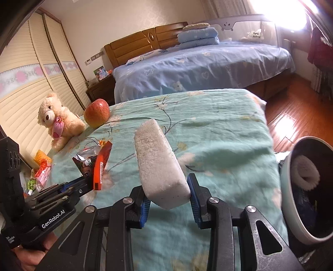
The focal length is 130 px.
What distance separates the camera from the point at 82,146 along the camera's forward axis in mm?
318

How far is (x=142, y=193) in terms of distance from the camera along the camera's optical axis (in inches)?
3.40

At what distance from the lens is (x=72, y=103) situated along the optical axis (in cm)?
122.1

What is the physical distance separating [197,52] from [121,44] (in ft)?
6.68

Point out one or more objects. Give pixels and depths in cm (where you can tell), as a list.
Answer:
- white foam block [160,166]: 8.5 cm
- bin [291,181]

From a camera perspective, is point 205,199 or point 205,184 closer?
point 205,199

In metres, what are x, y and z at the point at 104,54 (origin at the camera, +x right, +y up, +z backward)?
(-1.187, 1.628, -1.729)

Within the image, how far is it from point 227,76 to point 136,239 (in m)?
0.69

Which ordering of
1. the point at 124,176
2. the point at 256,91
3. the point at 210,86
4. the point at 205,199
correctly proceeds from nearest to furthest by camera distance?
the point at 205,199
the point at 124,176
the point at 210,86
the point at 256,91

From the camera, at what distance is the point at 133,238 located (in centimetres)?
11.8

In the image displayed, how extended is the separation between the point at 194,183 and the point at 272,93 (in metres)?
1.29

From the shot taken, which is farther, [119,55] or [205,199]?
[119,55]

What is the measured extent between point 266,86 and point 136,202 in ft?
3.74

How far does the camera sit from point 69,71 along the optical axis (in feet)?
4.07

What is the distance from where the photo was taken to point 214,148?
0.17 metres

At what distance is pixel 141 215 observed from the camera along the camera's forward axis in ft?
0.23

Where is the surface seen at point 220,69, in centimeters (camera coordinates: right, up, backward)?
(24.5, 35.0, -50.7)

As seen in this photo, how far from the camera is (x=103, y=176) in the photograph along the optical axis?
0.677 ft
